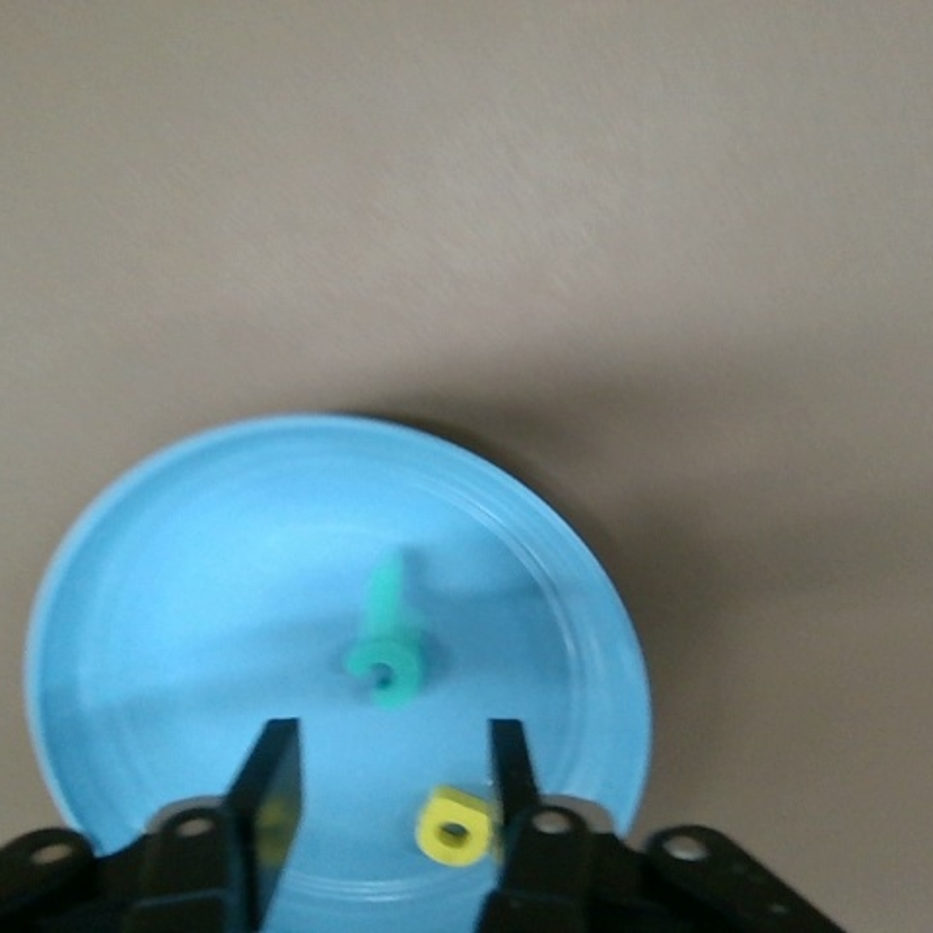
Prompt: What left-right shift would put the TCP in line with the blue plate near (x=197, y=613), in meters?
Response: 0.071 m left

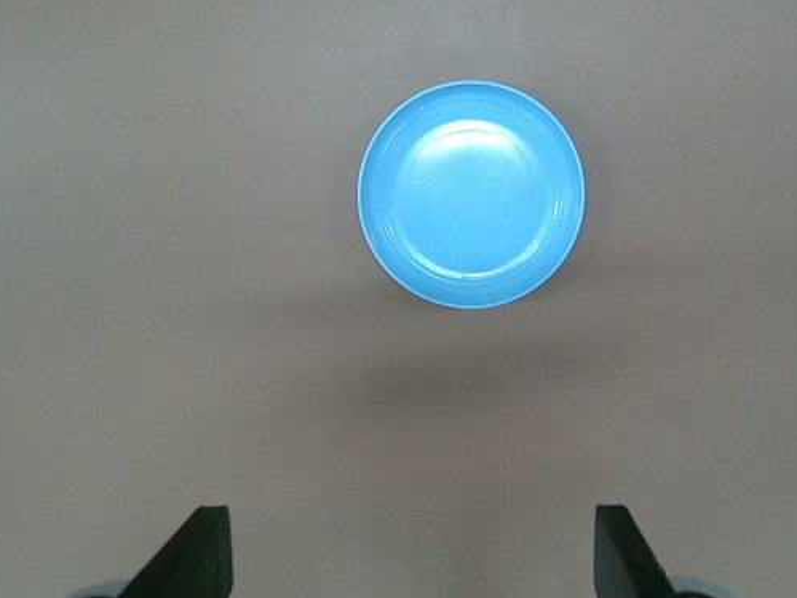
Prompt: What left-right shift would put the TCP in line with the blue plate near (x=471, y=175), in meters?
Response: 0.026 m right

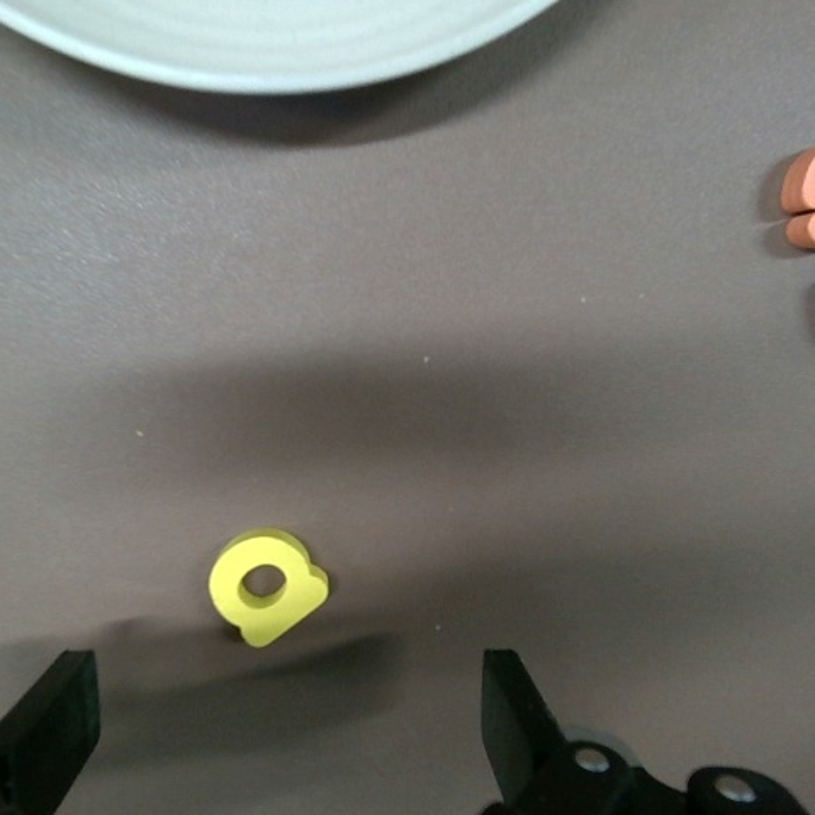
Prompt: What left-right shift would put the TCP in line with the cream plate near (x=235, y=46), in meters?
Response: 0.010 m left

